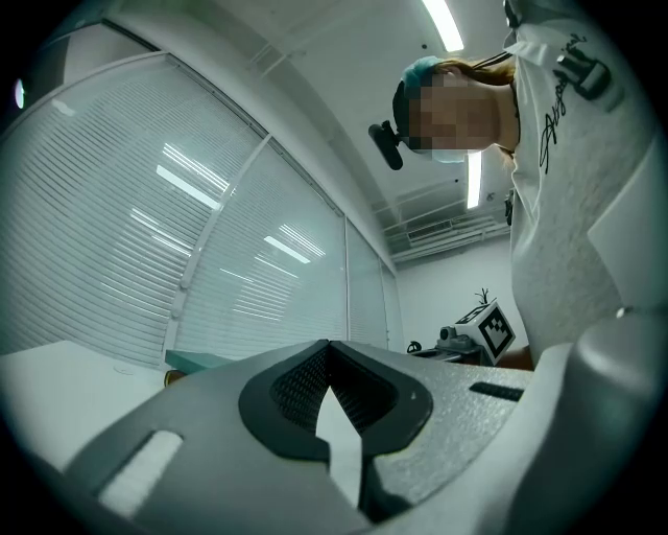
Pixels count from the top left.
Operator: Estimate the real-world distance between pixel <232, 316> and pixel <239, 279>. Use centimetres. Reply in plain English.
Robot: The distance separating pixel <232, 316> and pixel <239, 279> is roughly 15.6 centimetres.
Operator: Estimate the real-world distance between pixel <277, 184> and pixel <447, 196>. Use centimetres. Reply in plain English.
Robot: The distance separating pixel <277, 184> and pixel <447, 196> is roughly 314.4 centimetres.
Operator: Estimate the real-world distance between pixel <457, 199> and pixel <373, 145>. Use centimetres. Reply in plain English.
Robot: The distance separating pixel <457, 199> and pixel <373, 145> is roughly 201.8 centimetres.
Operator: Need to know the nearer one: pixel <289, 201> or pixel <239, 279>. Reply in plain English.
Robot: Depth-wise, of pixel <289, 201> and pixel <239, 279>, the nearer is pixel <239, 279>.
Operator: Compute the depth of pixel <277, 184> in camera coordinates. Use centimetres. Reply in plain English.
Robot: The z-distance from the camera to pixel <277, 184> is 96.3 centimetres.
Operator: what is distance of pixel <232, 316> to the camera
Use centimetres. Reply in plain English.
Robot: Pixel <232, 316> has a depth from the camera of 54.5 centimetres.
